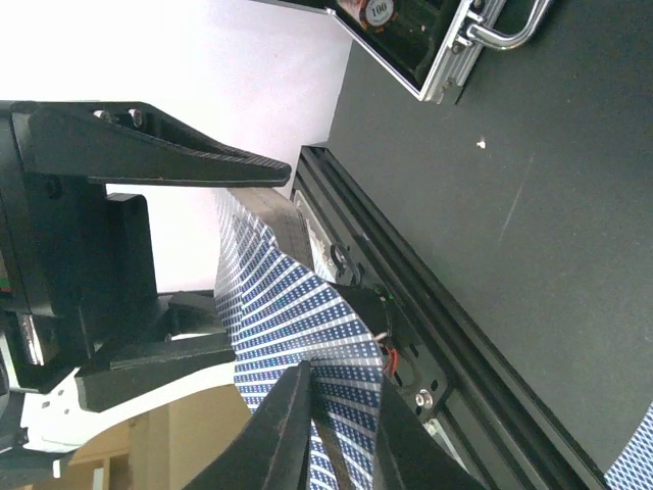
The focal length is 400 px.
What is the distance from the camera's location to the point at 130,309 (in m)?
0.177

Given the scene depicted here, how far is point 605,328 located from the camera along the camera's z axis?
20.8 centimetres

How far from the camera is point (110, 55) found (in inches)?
17.53

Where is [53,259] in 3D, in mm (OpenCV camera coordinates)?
(-89, 4, 131)

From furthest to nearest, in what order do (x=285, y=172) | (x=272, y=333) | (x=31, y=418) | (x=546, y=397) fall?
(x=31, y=418)
(x=546, y=397)
(x=285, y=172)
(x=272, y=333)

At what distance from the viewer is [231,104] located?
0.525 metres

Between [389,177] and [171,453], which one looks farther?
[171,453]

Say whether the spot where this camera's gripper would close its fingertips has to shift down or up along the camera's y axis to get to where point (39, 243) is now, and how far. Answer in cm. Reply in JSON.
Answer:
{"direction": "up", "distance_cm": 3.4}

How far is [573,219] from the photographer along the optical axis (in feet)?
0.733

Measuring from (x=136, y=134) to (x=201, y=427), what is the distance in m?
3.671

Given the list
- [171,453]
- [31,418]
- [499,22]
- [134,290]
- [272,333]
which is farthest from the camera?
[171,453]

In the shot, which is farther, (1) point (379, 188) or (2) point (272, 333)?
(1) point (379, 188)

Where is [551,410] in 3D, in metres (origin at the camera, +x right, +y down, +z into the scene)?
(0.138, 0.099, 0.237)

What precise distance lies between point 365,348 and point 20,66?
52.1 centimetres

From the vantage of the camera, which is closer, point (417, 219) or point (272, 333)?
point (272, 333)

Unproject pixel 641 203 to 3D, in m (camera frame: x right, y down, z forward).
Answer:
(0.155, -0.021, 0.192)

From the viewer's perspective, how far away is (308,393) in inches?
3.26

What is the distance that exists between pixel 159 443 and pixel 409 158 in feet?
11.939

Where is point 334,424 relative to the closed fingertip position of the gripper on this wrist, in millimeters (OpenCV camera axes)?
(0, 6, -7)

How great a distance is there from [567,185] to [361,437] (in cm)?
21.0

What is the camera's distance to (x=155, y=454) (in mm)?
3199

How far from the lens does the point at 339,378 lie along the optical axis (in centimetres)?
8.6

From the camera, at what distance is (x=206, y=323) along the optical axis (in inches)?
7.27

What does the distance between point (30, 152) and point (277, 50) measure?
0.447 metres

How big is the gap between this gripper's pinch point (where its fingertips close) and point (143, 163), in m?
0.087

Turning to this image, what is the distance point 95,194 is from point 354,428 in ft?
0.420

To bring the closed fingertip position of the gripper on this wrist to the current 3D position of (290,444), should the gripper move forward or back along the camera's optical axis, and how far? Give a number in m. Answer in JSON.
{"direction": "back", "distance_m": 0.035}
